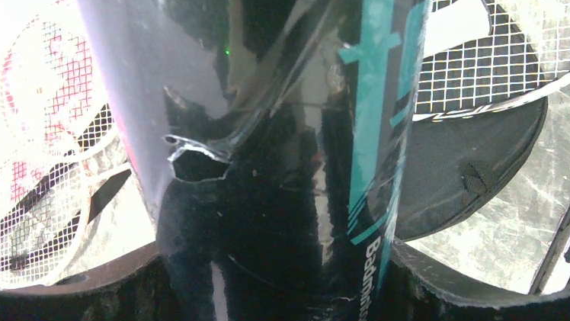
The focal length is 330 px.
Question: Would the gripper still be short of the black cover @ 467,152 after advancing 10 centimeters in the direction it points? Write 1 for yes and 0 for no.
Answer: 0

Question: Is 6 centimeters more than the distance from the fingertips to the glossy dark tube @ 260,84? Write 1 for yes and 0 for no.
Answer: 0

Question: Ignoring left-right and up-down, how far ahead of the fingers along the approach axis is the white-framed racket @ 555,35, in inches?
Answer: 5.9 inches along the approach axis.

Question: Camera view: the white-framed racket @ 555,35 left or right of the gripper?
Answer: Right!

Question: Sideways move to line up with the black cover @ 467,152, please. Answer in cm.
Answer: For the black cover @ 467,152: 12.4 centimeters to the right.

